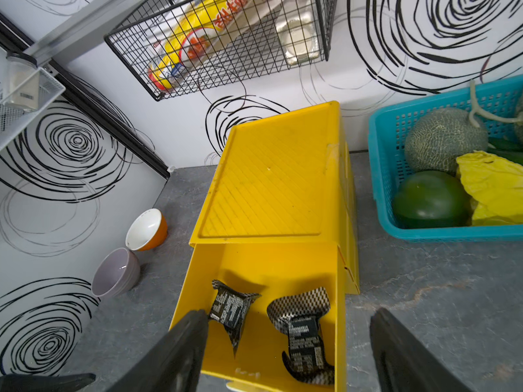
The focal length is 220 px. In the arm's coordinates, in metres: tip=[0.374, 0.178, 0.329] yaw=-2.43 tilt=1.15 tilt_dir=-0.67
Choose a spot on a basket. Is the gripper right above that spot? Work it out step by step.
Basket: at (188, 46)
Going straight down, the gripper lands at: (342, 345)
Offset right in the image ≈ -0.110 m
Offset up in the image ≈ 0.268 m
Image right, in the arm's axes = (cos(yaw), sin(yaw)) = (cos(-2.43), sin(-2.43)) = (-0.757, -0.653)
Image up, in the arm's axes = (-sin(yaw), cos(yaw)) = (0.653, -0.757)
Move = offset right × image right + offset up × image up = -0.110 × (-0.757, -0.653) + 0.268 × (0.653, -0.757) = (0.258, -0.131) m
Goal = tip + move = (0.374, 0.178) + (0.258, -0.131) = (0.632, 0.047) m
Length of the move = √(0.258² + (-0.131)²) = 0.289 m
Lined up (within 0.02 m)? 0.289 ≥ 0.02, so no
